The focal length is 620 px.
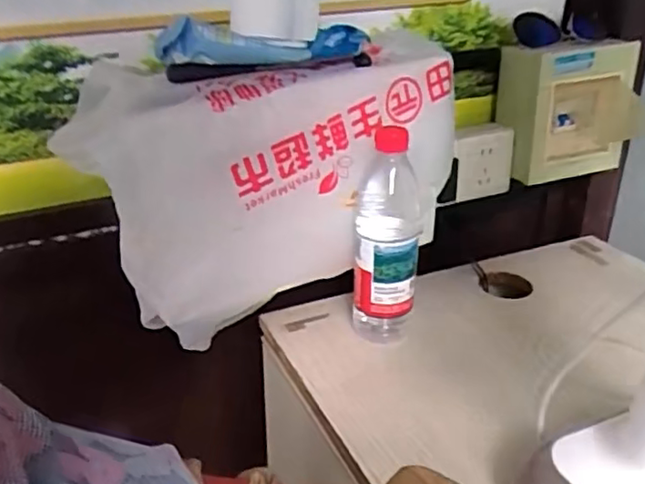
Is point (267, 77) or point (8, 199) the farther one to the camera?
point (8, 199)

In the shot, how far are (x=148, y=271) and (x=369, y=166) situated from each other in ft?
0.760

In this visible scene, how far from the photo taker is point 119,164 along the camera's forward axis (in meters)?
0.530

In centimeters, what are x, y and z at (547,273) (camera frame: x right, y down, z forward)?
(28.2, 4.0, 79.4)

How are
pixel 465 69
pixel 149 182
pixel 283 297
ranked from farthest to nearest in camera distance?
pixel 465 69
pixel 283 297
pixel 149 182

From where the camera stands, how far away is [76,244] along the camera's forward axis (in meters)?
0.636

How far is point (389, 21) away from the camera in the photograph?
69.5 centimetres

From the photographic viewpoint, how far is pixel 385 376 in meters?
0.606

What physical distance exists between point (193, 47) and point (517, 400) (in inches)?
16.09

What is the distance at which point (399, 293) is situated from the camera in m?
0.620

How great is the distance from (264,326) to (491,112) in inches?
16.19

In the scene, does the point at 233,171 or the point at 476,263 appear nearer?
the point at 233,171

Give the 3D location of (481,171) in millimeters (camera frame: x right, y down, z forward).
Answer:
(199, -88, 790)

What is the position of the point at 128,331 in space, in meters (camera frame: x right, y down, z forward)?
(-0.209, 0.096, 0.667)

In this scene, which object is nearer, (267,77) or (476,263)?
(267,77)

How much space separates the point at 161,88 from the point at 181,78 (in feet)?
0.076

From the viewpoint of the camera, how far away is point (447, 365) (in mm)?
613

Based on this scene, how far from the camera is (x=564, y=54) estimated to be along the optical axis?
73.6cm

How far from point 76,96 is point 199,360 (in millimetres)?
303

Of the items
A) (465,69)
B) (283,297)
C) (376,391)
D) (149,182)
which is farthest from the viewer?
(465,69)

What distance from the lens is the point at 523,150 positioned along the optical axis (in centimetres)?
79.5

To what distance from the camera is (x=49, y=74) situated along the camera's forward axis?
0.571 metres

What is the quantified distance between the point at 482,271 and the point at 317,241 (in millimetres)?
270
